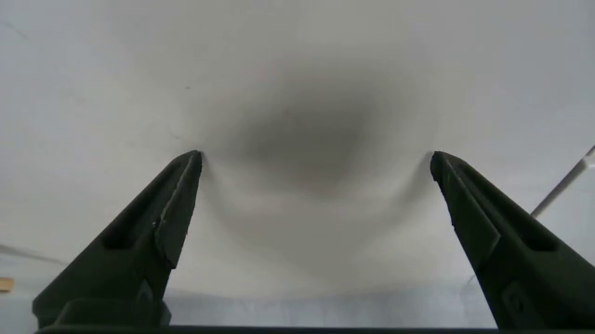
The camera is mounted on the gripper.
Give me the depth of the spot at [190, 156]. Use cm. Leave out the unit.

12.9

